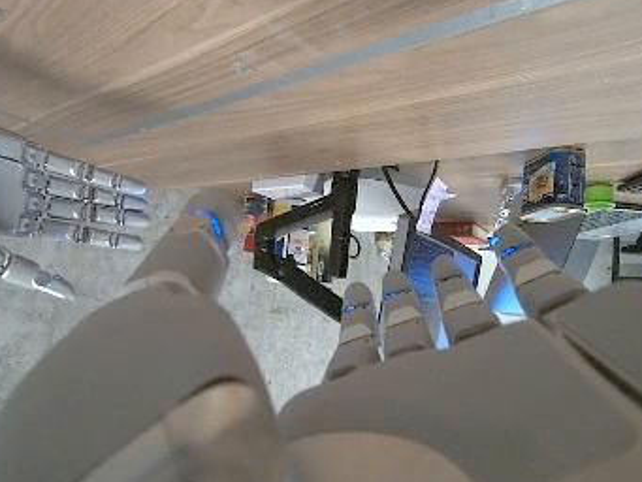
Please report the distance between the lens and the point at x=2, y=134. A rough figure will do. -> About 370 millimetres
What depth would a depth sensor at the camera report for the point at x=46, y=63? A rough figure will do. -> About 430 millimetres
Along the viewing direction, how far away is the point at x=503, y=130? A rough figure will do. -> About 473 millimetres
